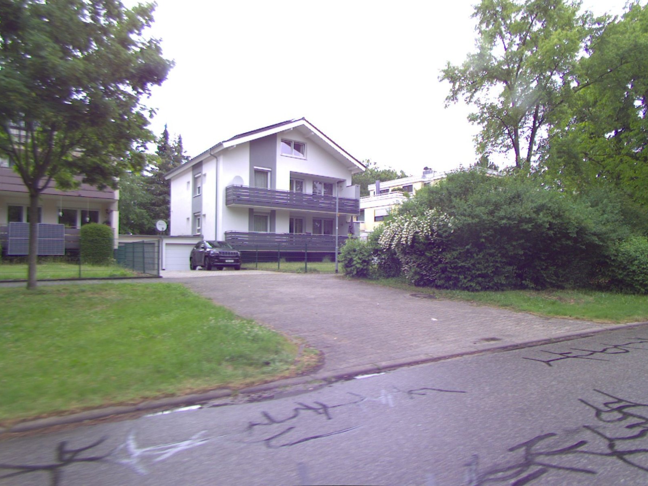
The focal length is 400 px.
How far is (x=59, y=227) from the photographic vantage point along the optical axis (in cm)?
2204

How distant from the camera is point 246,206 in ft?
87.8

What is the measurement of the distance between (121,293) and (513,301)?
10001 mm

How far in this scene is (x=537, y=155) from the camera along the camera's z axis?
58.4 feet

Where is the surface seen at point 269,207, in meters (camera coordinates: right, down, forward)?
(-3.70, -2.32, 27.74)

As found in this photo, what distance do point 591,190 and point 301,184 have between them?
19669 mm

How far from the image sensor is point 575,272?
1409 centimetres

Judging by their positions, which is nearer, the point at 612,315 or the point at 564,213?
the point at 612,315

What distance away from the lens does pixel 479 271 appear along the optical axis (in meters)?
12.8

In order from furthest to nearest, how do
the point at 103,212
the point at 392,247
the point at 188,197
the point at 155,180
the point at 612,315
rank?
1. the point at 155,180
2. the point at 188,197
3. the point at 103,212
4. the point at 392,247
5. the point at 612,315

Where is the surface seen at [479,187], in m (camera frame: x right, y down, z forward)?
(5.16, -1.77, 13.05)

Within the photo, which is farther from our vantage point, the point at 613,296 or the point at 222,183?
the point at 222,183

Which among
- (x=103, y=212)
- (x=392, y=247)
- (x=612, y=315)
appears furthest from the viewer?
(x=103, y=212)

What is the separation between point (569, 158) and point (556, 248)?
718 centimetres

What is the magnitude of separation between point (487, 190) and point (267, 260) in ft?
45.9

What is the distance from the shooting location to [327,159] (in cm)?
3060

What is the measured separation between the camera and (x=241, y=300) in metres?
9.95

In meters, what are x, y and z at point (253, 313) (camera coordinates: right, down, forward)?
(-1.43, 1.40, 8.26)

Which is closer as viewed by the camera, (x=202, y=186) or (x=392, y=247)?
(x=392, y=247)

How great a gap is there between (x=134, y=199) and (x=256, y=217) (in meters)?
28.4

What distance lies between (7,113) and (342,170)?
24.7 metres

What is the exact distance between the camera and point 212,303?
8995 millimetres

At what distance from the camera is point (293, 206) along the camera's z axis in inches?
1105
